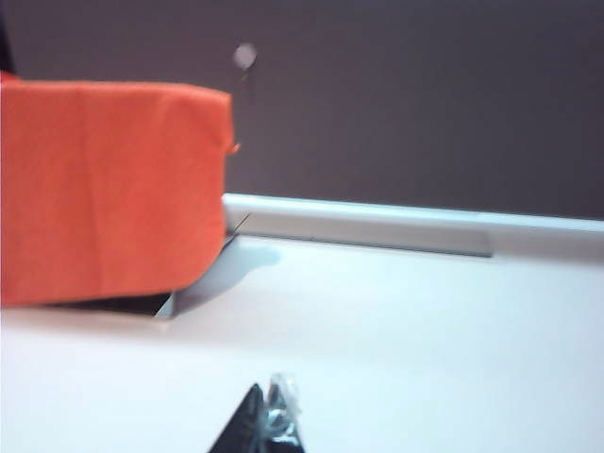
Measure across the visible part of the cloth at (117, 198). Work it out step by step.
Real span ≈ 21.3 cm
Opposite edges: (117, 82), (117, 296)
Span in pixels = 296 − 82 = 214 px
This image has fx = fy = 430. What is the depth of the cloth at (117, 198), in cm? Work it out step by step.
Distance = focal length × real span ÷ span in pixels = 430 × 21.3 ÷ 214 = 42.8 cm
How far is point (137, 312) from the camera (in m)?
0.442
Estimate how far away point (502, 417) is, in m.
0.324
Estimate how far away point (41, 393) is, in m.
0.341
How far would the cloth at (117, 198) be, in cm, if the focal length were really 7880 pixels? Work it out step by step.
Distance = focal length × real span ÷ span in pixels = 7880 × 21.3 ÷ 214 = 784.3 cm
